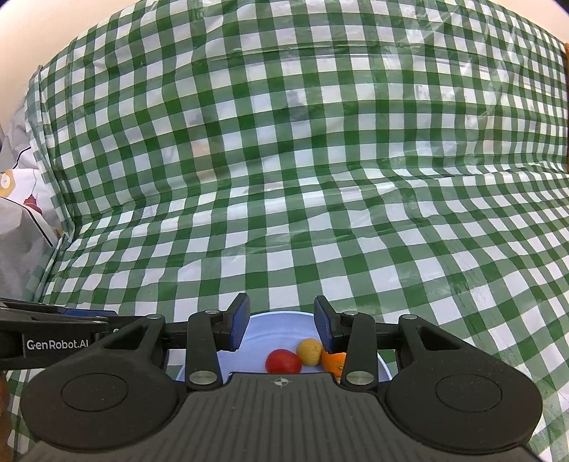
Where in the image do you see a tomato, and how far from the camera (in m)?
(283, 361), 0.218 m

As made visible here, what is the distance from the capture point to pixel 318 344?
231mm

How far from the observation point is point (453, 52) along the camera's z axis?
34.8cm

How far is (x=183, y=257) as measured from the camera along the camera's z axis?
36.5 centimetres

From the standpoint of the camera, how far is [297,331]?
0.253m

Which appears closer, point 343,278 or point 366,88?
point 343,278

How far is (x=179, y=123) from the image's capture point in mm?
418

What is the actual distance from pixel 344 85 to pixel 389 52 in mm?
112

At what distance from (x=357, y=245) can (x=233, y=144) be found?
27.6 centimetres

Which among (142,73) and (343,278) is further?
(142,73)

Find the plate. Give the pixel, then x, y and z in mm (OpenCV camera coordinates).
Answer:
[280, 322], at (-1, 85, 256)

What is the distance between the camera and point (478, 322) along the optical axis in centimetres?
23.0

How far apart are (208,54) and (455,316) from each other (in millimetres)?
518

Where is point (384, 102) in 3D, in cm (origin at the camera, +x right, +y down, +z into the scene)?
(18.5, -24.2, 40.9)

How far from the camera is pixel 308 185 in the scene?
447mm

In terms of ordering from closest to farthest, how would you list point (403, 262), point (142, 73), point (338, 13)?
point (403, 262), point (338, 13), point (142, 73)

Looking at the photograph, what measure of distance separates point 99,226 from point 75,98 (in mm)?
281

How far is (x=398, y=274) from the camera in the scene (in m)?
0.295

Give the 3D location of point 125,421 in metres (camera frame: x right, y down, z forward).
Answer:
(-0.031, 0.037, 0.037)
